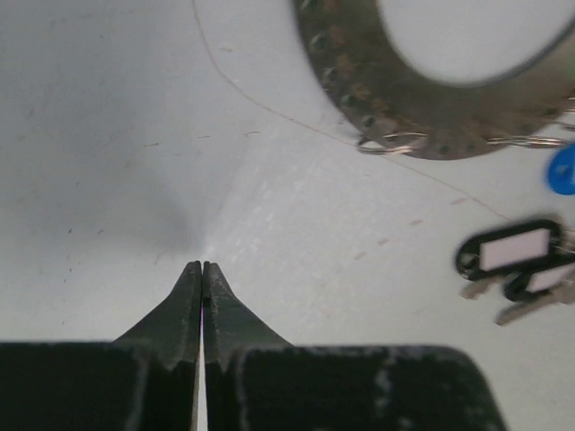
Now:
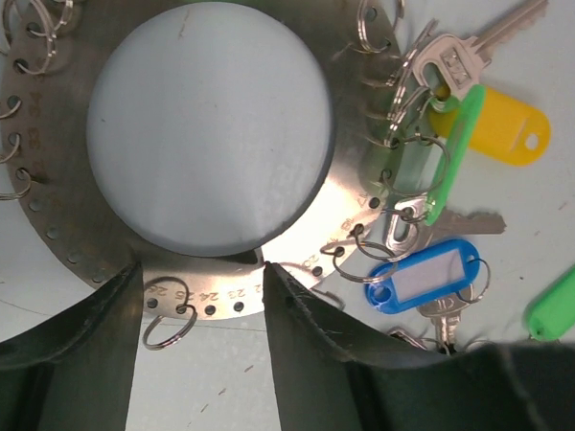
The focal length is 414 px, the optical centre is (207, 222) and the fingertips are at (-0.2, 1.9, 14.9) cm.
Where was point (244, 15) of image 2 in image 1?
out of view
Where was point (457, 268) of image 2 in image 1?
out of view
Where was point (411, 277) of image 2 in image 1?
out of view
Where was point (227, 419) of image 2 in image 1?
[375, 273]
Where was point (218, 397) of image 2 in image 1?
[377, 247]
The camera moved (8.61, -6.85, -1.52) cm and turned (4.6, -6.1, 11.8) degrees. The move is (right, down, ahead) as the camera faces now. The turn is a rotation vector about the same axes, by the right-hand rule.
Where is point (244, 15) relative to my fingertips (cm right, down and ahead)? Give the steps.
In image 1: out of view, so can't triangulate
Estimated depth ~ 13.5 cm
Right of the camera = (x - centre x) * depth / focal length = (244 - 207) * 13.5 / 414 = 1.2 cm
Down from the camera = (y - centre y) * depth / focal length = (15 - 222) * 13.5 / 414 = -6.8 cm
From the fingertips = (right, down, depth) - fingertips = (1.2, -6.8, 13.5) - (-0.2, 1.9, 14.9) = (1.4, -8.7, -1.4) cm
Would closing now pinch that exact spot? no
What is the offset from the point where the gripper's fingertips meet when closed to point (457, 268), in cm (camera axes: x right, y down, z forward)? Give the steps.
In image 1: out of view, so can't triangulate
Estimated depth ~ 16.9 cm
Right of the camera = (x - centre x) * depth / focal length = (457 - 207) * 16.9 / 414 = 10.2 cm
Down from the camera = (y - centre y) * depth / focal length = (268 - 222) * 16.9 / 414 = 1.9 cm
From the fingertips = (right, down, depth) - fingertips = (10.2, 1.9, 16.9) - (-0.2, 1.9, 14.9) = (10.4, 0.0, 2.0) cm
Would closing now pinch that exact spot? no
